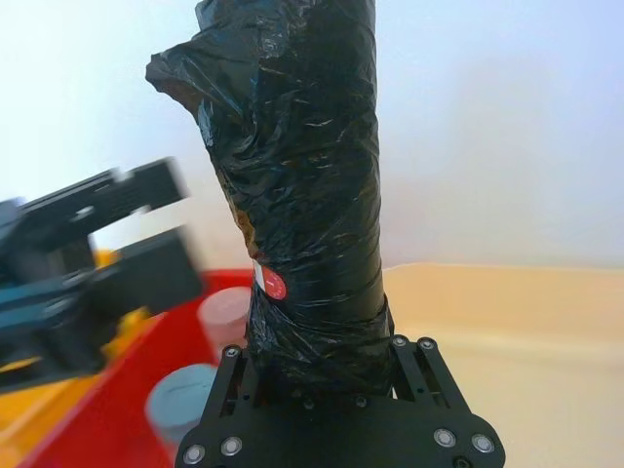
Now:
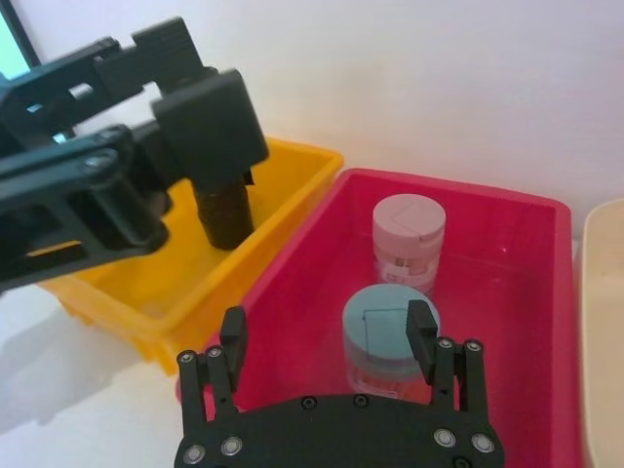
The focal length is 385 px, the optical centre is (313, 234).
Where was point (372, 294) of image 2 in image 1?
[177, 376]
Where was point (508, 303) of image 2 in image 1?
hidden
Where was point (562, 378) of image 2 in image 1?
hidden
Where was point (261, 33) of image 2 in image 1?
[127, 169]
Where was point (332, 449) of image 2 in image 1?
on the gripper
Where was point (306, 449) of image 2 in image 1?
on the gripper
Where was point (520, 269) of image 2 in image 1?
hidden
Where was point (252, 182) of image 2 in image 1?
hidden
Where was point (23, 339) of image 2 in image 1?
out of view
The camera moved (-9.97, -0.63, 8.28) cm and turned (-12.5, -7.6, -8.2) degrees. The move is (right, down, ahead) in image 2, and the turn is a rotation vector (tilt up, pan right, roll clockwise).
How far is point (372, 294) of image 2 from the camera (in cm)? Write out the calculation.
In image 1: (177, 376)
Lens distortion: small
With the camera's turn undone = (177, 376) rotated by (12.5, 7.6, 8.2) degrees = (226, 268)
Shift in x = 226 − 372 = -146 px
Pixels from centre = 226 − 313 = -87 px
Depth = (focal length × move right − pixels from centre × move ahead) / shift = (385 × (-9.97) − (-87) × 8.28) / (-146) = (-3838.45 − (-720.36)) / (-146) = -3118.09 / (-146) = 21.4 cm
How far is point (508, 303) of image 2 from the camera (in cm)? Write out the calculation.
In image 1: hidden, so can't triangulate
Depth ≈ 29.7 cm
